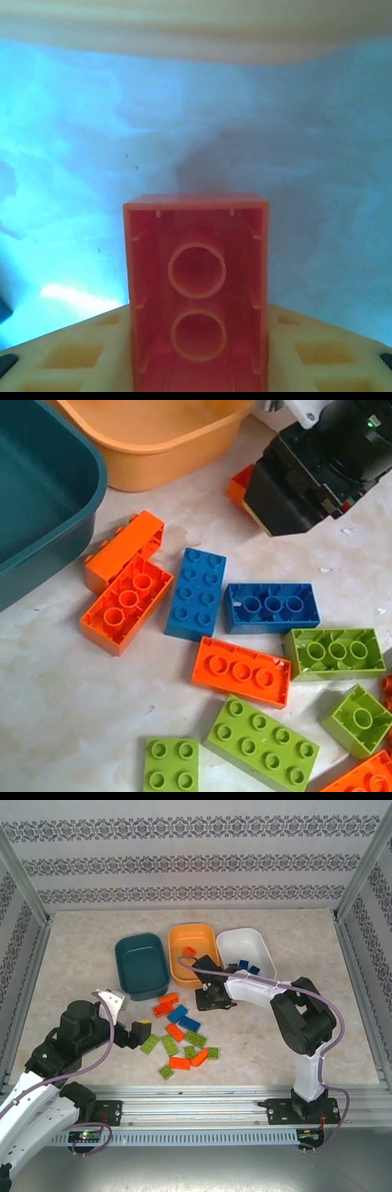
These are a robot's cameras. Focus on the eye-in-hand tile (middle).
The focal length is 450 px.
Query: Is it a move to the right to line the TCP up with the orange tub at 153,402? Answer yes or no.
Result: no
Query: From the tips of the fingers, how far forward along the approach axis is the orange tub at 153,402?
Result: Close to 39.0 cm.
